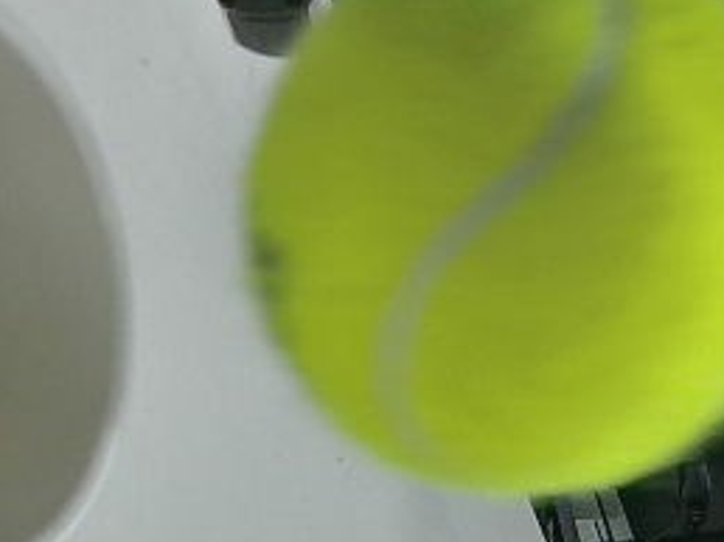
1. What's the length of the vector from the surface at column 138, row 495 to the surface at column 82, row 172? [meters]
~0.201 meters
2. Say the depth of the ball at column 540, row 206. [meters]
~0.106 meters
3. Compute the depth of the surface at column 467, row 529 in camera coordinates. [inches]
~31.1 inches
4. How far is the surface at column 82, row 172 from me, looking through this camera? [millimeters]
~241 millimeters
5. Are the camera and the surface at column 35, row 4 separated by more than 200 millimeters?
Yes
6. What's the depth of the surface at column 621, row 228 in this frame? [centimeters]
~10.5 centimeters
